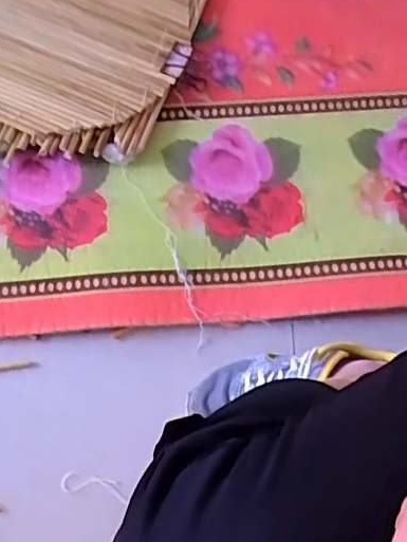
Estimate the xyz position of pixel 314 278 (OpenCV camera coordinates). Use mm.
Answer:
(122, 12, 709)

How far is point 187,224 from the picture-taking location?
713mm

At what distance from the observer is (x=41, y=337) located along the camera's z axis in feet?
2.121

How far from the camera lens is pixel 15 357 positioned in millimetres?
638

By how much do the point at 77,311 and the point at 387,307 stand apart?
1.127 feet

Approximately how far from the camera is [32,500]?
589 mm

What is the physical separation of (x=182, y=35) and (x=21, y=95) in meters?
0.209

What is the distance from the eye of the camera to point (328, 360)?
0.566 meters

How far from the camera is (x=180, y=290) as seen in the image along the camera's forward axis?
26.72 inches

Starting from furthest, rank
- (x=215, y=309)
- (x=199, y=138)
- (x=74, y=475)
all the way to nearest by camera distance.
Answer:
1. (x=199, y=138)
2. (x=215, y=309)
3. (x=74, y=475)

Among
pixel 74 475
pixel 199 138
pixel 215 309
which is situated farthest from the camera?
pixel 199 138

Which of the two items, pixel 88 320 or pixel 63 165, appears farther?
pixel 63 165

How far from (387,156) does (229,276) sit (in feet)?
0.800

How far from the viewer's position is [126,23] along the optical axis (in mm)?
771

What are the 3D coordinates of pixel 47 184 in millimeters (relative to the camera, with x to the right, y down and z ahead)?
(-183, -99, 714)

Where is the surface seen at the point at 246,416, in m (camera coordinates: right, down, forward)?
(0.022, 0.074, 0.303)

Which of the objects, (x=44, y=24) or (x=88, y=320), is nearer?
(x=88, y=320)

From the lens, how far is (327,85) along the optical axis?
808mm

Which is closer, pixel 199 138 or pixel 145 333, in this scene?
pixel 145 333

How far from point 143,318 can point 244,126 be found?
0.272m

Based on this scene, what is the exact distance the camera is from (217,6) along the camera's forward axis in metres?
0.825

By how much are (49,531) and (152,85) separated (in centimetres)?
52.0

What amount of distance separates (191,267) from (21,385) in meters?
0.231
